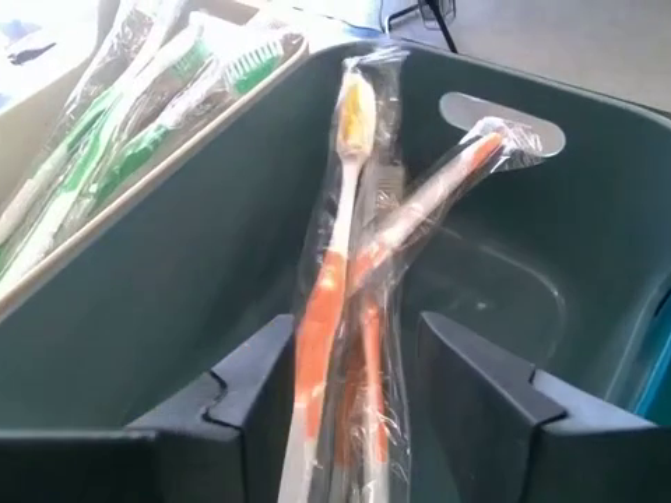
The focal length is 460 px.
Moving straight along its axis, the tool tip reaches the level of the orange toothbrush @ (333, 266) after 4.8 cm.
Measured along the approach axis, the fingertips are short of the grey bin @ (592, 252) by 5.4 cm.
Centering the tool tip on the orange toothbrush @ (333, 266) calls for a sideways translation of 0.6 cm left.
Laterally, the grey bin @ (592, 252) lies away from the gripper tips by 8.5 cm right.
